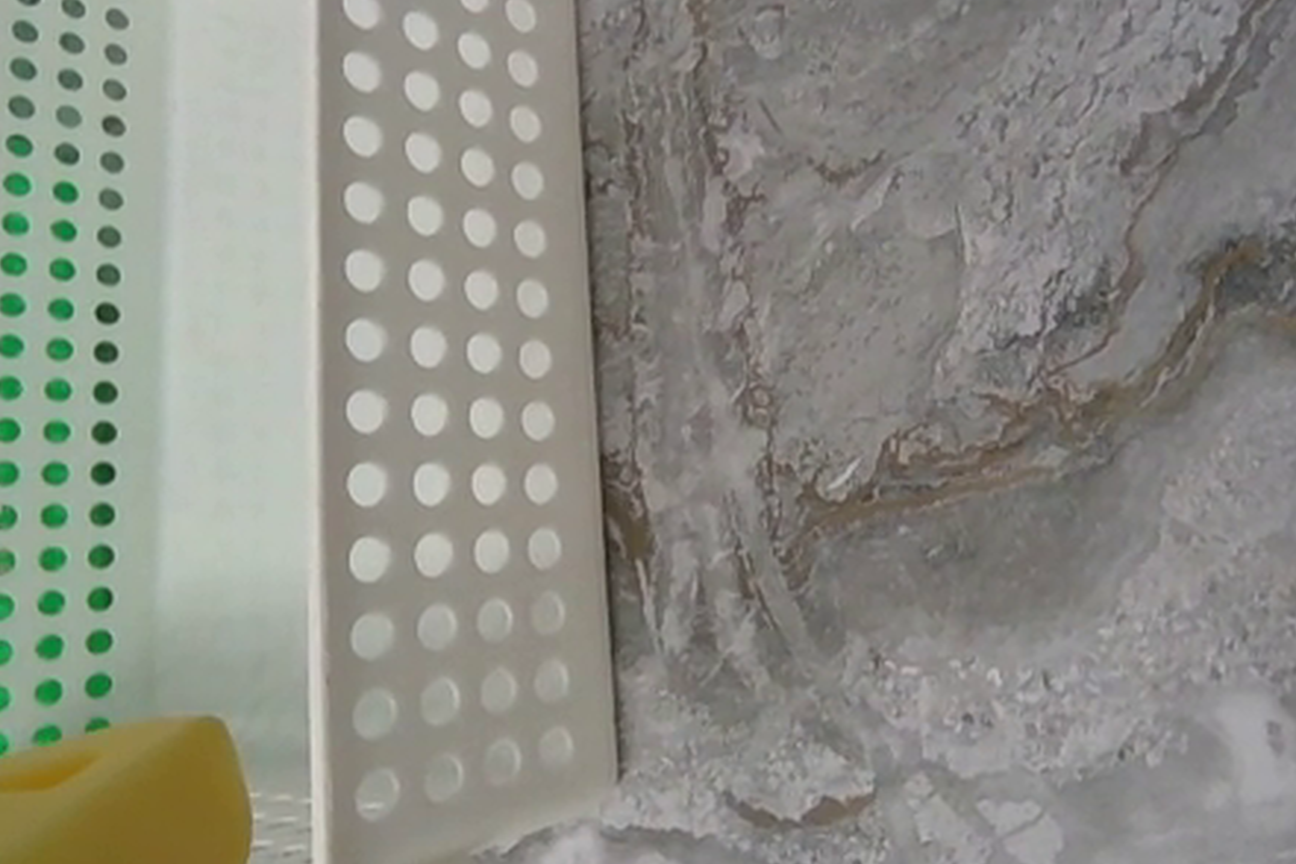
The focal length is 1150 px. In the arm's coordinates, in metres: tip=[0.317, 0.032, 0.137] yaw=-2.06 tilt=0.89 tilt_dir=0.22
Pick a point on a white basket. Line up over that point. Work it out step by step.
White basket: at (412, 354)
Where the gripper would land: (1271, 643)
Error right in the picture ≈ -0.150 m
Error up in the picture ≈ 0.057 m
Picture right, in the arm's axes = (cos(yaw), sin(yaw)) = (cos(-2.06), sin(-2.06)) = (-0.470, -0.883)
Picture up, in the arm's axes = (-sin(yaw), cos(yaw)) = (0.883, -0.470)
Move = error right × picture right + error up × picture up = -0.150 × (-0.470, -0.883) + 0.057 × (0.883, -0.470) = (0.121, 0.106) m
New position = tip + move = (0.317, 0.032) + (0.121, 0.106) = (0.438, 0.138) m
Length of the move = √(0.121² + 0.106²) = 0.161 m
Already lined up (within 0.02 m)? 0.161 ≥ 0.02, so no
